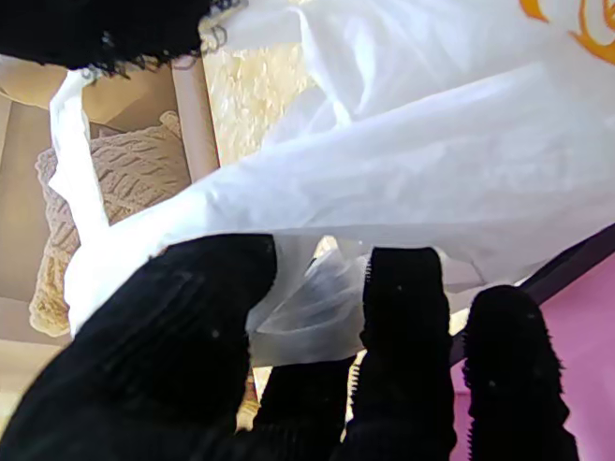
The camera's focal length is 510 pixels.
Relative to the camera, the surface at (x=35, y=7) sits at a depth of 0.094 m.
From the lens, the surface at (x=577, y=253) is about 0.167 m away.
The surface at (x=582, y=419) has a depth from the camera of 0.226 m.
